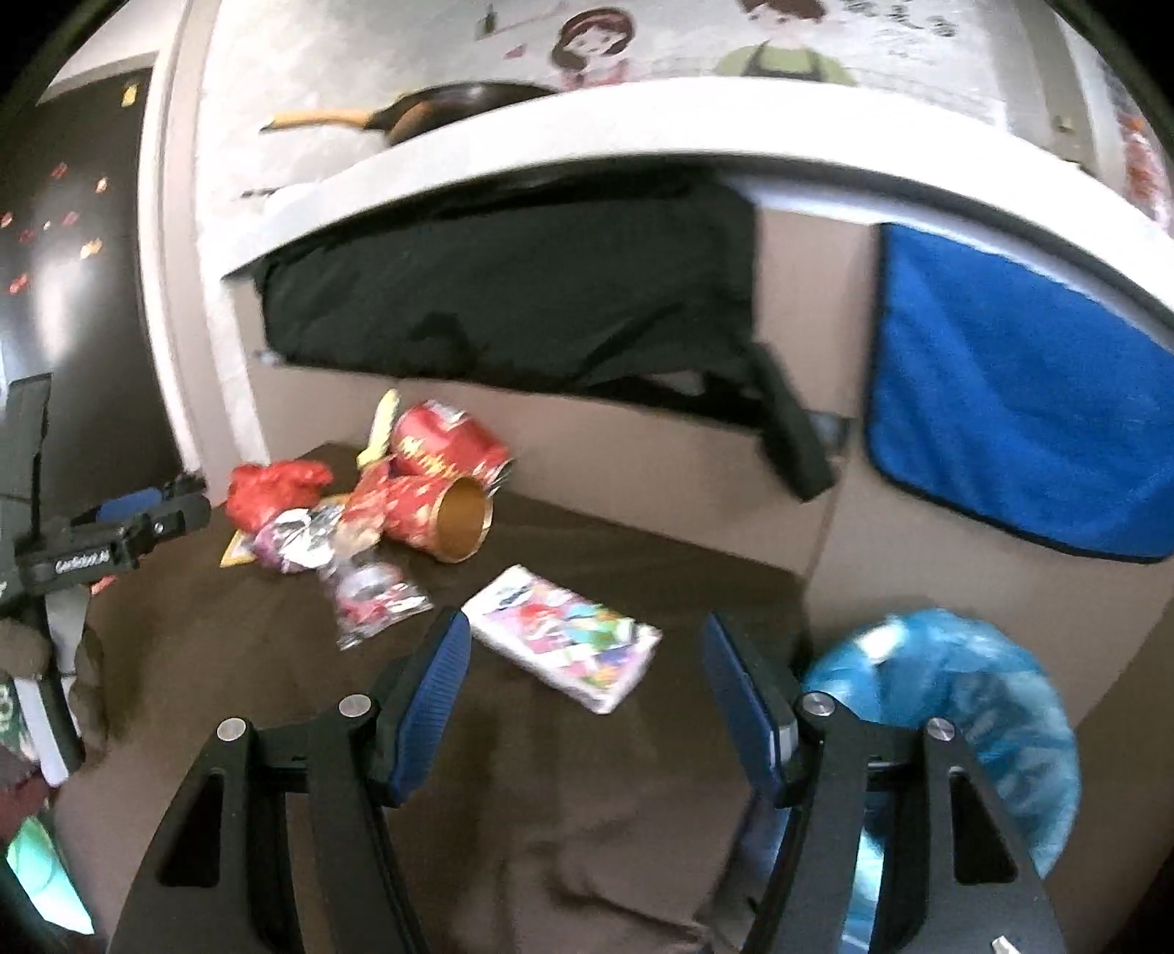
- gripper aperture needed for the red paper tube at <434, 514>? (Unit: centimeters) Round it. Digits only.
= 6
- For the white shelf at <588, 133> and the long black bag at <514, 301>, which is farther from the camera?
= long black bag
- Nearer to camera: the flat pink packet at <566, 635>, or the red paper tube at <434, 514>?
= flat pink packet
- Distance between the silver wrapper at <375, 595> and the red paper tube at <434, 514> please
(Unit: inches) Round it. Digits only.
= 3
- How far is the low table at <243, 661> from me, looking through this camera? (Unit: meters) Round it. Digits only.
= 0.24
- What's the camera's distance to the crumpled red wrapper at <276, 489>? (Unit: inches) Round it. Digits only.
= 13
